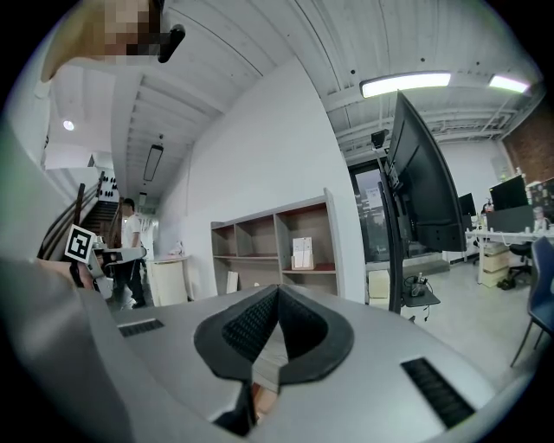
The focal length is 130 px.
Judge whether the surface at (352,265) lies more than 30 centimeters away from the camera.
Yes
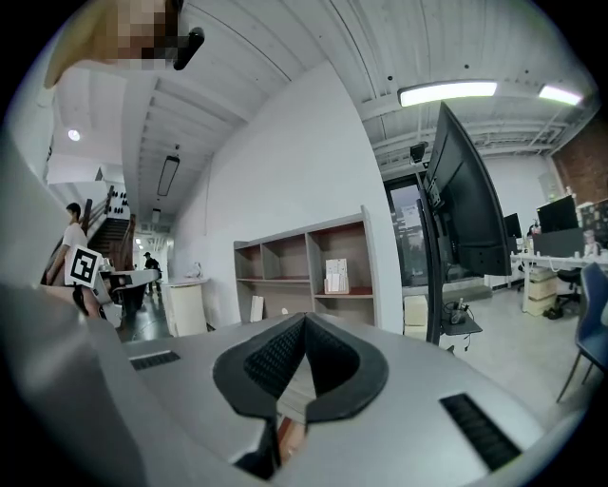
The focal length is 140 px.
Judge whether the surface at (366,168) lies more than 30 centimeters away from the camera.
Yes
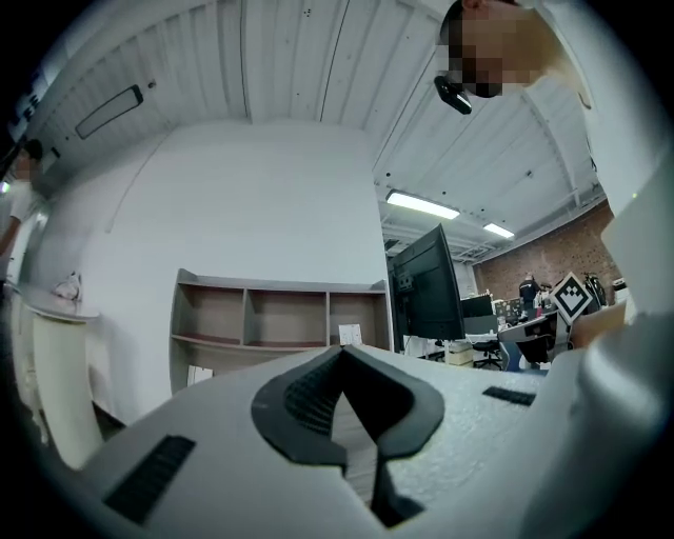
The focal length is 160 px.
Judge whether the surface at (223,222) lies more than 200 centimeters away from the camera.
No
